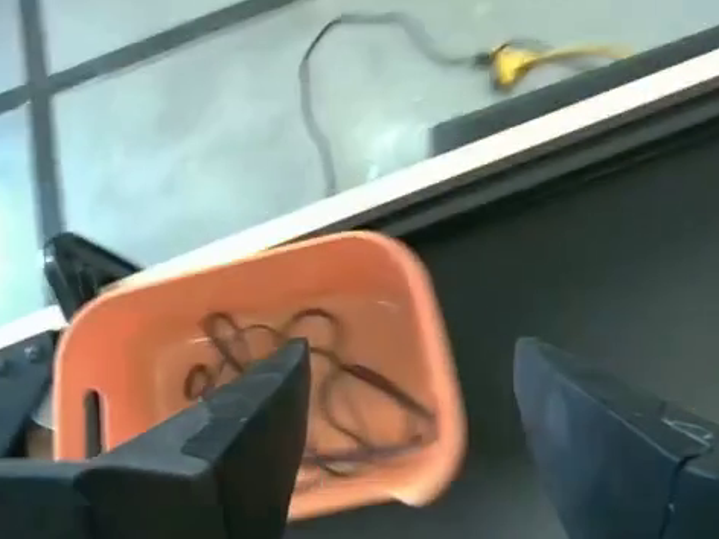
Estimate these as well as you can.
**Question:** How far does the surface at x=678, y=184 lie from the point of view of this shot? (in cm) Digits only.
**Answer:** 23.8

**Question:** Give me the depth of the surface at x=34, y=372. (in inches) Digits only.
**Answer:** 9.8

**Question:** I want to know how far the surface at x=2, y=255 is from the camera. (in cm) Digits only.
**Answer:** 123.2

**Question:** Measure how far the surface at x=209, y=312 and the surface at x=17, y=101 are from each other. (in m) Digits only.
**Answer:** 1.512

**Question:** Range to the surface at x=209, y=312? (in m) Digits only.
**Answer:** 0.235

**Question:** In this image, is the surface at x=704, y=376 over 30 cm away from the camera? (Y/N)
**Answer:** N

